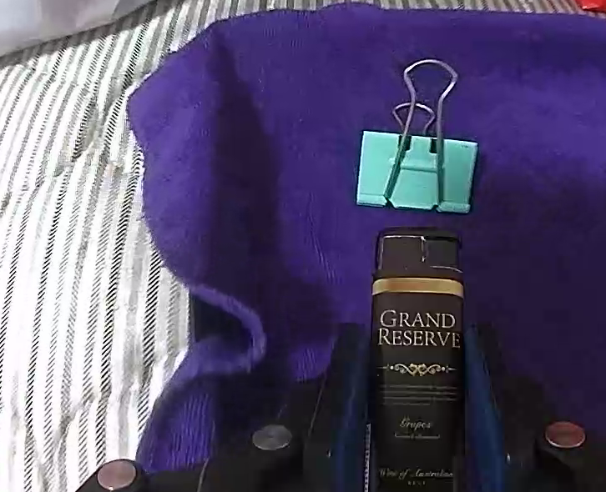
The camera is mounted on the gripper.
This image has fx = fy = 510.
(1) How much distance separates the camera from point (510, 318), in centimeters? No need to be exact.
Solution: 16 centimeters
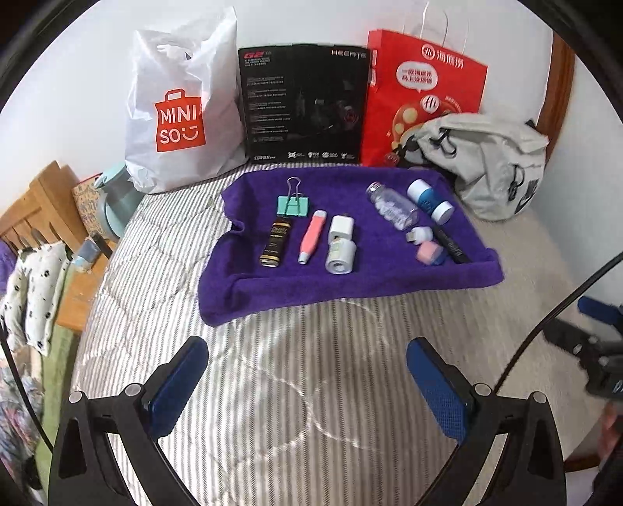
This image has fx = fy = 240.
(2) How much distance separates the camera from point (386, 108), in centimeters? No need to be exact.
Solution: 32 centimeters
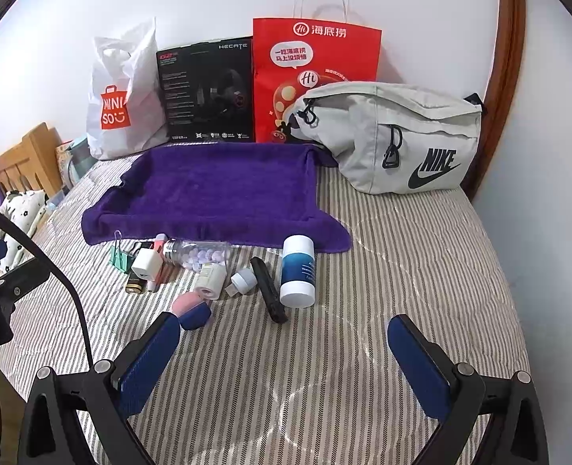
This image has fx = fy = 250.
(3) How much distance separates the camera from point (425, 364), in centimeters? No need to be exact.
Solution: 7 centimeters
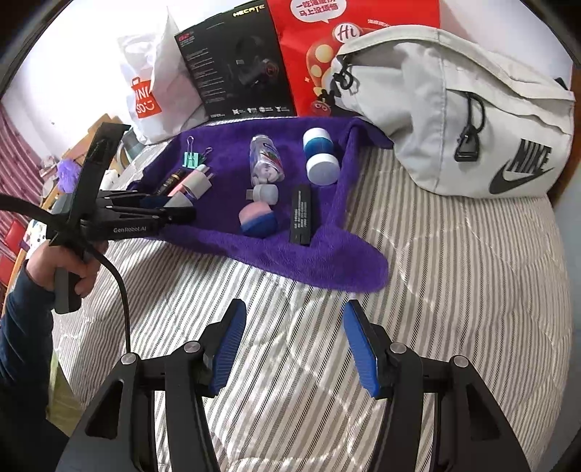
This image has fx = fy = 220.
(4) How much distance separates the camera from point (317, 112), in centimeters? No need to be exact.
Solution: 31 centimeters
